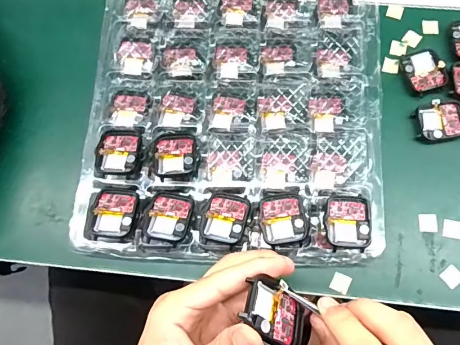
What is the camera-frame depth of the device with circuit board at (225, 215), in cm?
32.2
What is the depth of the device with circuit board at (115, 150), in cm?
34.2
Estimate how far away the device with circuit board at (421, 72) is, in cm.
36.7
